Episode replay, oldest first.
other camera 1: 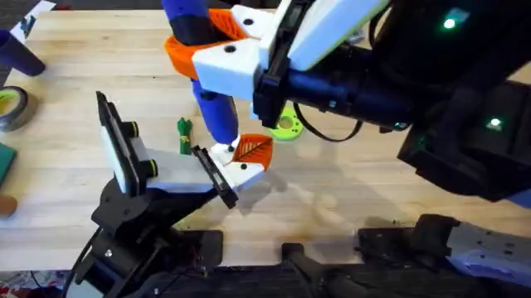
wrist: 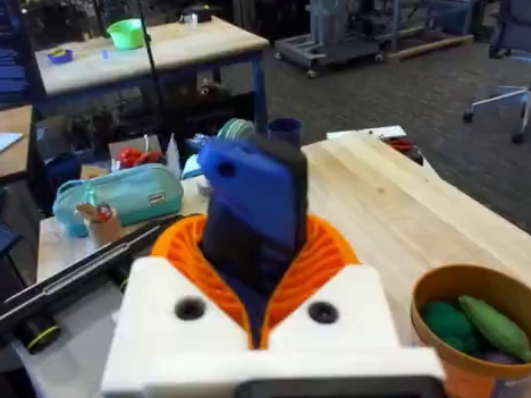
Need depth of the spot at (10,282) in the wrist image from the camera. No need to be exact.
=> 5 ft
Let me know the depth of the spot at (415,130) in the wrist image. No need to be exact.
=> 9 ft
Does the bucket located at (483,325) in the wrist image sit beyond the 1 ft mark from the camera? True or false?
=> true
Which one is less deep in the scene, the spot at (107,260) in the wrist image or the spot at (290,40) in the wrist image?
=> the spot at (107,260) in the wrist image
